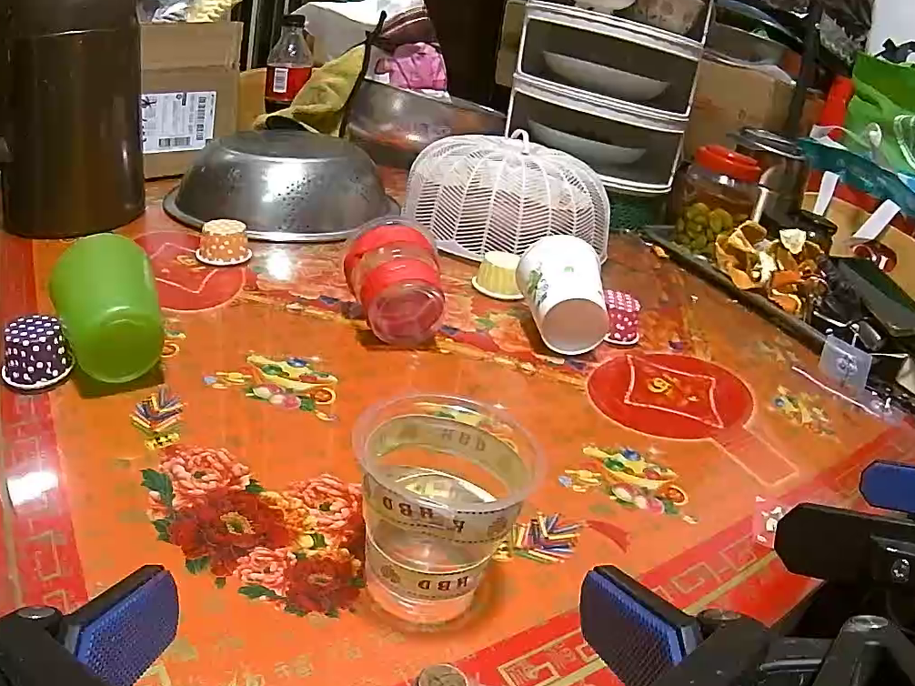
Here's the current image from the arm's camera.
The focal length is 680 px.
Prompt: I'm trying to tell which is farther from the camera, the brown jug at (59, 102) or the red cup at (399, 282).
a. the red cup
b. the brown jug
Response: b

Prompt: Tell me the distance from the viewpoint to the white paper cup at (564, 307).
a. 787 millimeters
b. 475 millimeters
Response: b

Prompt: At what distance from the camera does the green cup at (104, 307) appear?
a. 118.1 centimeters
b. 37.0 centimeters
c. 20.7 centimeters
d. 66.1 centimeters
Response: b

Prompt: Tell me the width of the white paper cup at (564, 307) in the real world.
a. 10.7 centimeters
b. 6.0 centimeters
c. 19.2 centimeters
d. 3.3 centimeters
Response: b

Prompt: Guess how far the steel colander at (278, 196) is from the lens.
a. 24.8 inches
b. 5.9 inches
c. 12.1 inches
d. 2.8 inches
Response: a

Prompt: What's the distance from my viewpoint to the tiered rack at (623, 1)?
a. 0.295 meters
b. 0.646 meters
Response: b

